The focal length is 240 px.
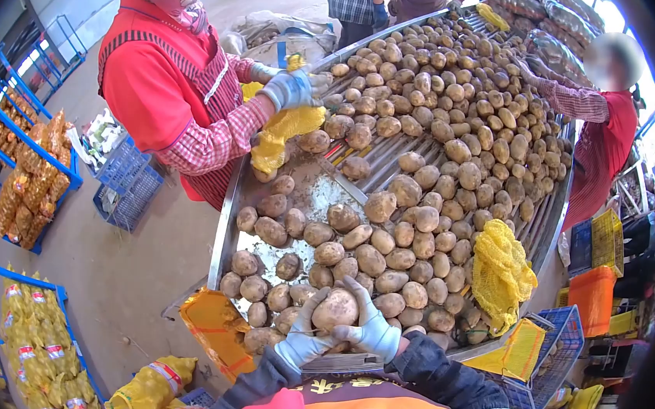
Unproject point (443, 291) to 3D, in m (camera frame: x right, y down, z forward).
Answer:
(0.265, 0.193, 0.469)

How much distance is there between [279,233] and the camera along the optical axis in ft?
1.807

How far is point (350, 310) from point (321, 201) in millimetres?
331

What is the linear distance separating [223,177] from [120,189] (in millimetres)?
1187

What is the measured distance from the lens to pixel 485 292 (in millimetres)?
430

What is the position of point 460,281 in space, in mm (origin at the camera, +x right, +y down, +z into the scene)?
(323, 180, 489)

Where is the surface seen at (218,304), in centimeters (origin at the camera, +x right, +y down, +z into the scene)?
(-42.0, 38.8, 79.7)

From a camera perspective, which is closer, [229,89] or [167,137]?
[167,137]

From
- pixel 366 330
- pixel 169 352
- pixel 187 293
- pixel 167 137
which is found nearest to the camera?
pixel 167 137

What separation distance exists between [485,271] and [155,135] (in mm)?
705

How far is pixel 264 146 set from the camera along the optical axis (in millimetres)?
510

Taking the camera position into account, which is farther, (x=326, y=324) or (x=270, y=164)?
(x=270, y=164)

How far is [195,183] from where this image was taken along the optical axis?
21.92 inches

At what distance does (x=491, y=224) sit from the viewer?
1.515 feet

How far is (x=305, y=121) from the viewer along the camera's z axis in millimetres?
543

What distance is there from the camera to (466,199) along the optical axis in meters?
0.543

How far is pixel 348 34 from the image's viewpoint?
138.7cm

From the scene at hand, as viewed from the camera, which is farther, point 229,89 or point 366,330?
point 229,89

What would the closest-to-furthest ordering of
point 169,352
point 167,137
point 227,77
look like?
point 167,137 < point 227,77 < point 169,352

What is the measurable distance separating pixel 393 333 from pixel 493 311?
0.930 ft

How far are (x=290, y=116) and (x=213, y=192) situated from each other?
0.301 meters

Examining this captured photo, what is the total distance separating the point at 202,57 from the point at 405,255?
0.600 meters

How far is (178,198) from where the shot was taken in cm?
142.4
